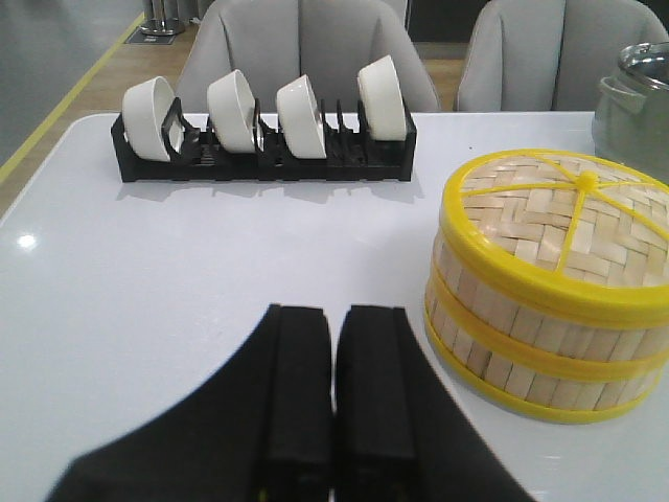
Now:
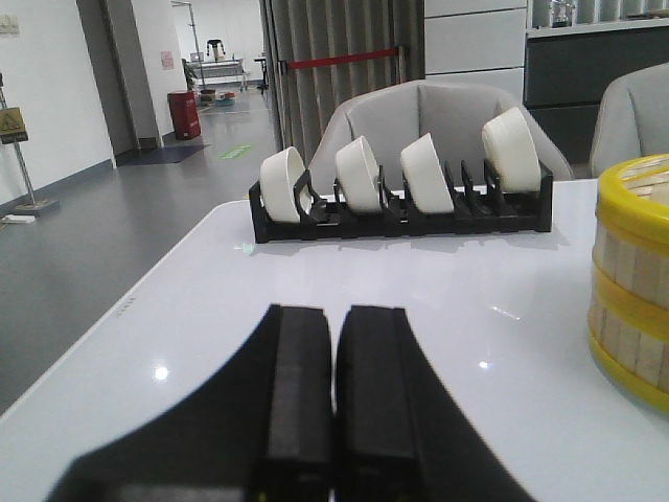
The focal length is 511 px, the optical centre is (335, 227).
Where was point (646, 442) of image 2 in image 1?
hidden
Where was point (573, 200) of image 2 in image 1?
[437, 136]
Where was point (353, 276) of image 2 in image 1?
[226, 231]
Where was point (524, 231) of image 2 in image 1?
[388, 180]
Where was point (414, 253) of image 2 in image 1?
[286, 202]
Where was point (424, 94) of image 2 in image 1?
[306, 1]
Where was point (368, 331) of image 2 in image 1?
on the gripper
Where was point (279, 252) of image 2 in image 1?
[149, 195]
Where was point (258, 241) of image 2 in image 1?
[125, 180]
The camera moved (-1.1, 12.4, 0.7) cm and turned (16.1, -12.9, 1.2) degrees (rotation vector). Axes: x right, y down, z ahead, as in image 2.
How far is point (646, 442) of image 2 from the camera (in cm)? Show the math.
Match in image 1: hidden, so can't triangulate
Estimated depth ≈ 33.6 cm
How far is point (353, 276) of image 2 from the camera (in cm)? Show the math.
Match in image 1: (226, 231)
Lens distortion: small
With the camera's turn undone = (226, 231) rotated by (-16.1, 12.9, -1.2) degrees = (343, 379)
Parallax in y = 379 − 276 = 103 px
Pixels from centre = 379 − 227 = 152 px
Depth = (focal length × move down − pixels from centre × move ahead) ÷ parallax = (511 × 12.4 − 152 × 0.7) ÷ 103 = (6336.4 − 106.4) ÷ 103 = 6230 ÷ 103 = 60.5 cm
